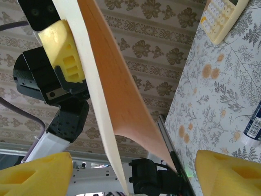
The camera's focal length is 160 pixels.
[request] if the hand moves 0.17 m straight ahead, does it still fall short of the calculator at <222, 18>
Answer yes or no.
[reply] Yes
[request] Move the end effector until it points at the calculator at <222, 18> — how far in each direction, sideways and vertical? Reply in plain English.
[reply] The offset is 0.21 m right and 0.08 m up.
